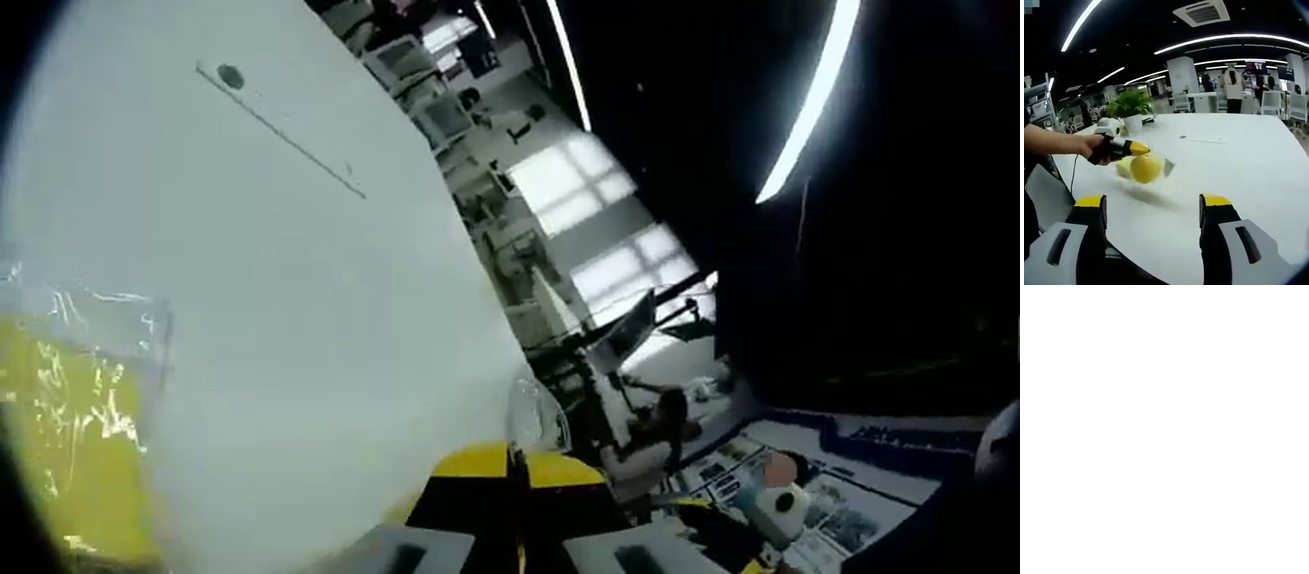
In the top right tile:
How far away does the table near (x=1247, y=160) sit from the point where this was shot? (Unit: centimetres) Just the number.
39.8
How far away does the potted plant near (x=1131, y=107) sit from the point where this was shot? (Unit: centimetres) Just the number.
86.2
How far away does the round yellow silicone block near (x=1145, y=168) sit from the point where this was shot? (Unit: centimetres) Just the number.
30.8
